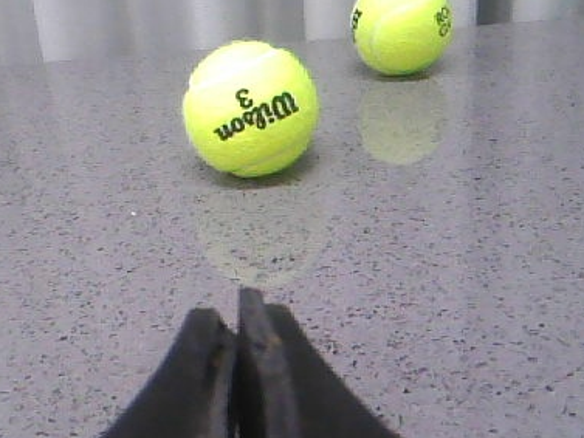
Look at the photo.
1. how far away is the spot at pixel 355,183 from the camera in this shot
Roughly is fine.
roughly 0.38 metres
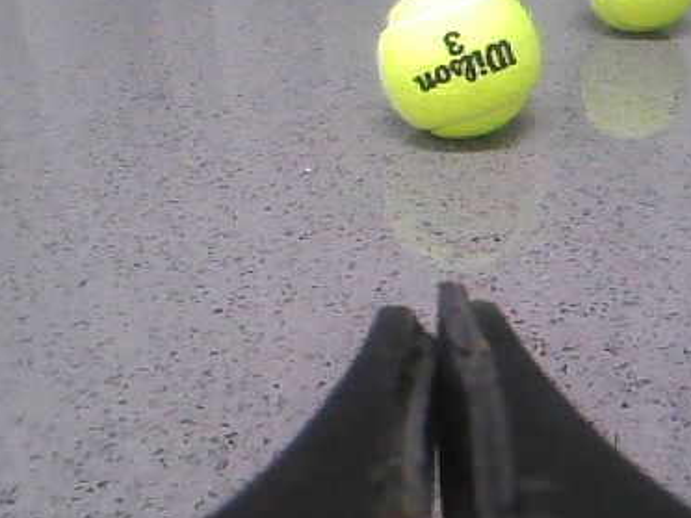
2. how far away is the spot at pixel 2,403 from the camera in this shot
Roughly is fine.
roughly 0.26 metres
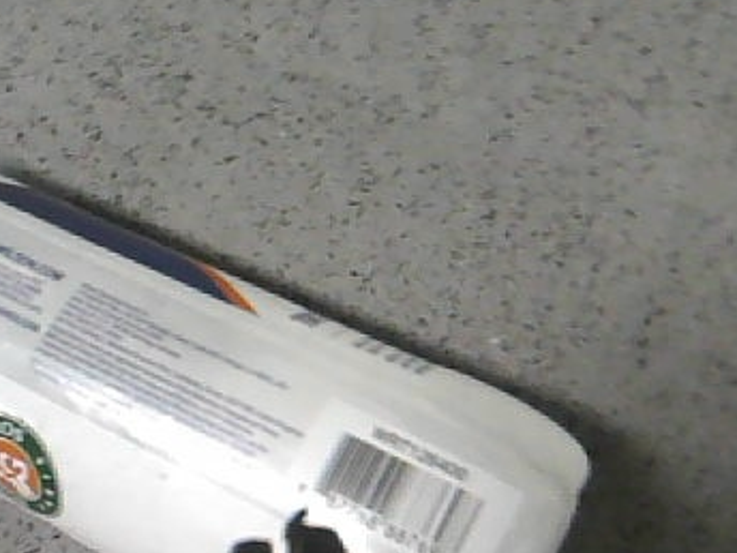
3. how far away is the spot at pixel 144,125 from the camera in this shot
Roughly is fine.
roughly 0.33 metres
